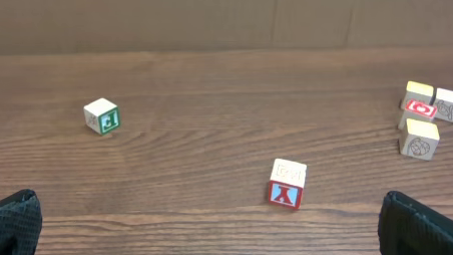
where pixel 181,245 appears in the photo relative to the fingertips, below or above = below
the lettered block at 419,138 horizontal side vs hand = right
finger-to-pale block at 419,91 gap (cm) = 43.4
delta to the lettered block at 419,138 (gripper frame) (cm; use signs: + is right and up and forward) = [22.9, -12.3, 21.9]
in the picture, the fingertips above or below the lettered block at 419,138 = below
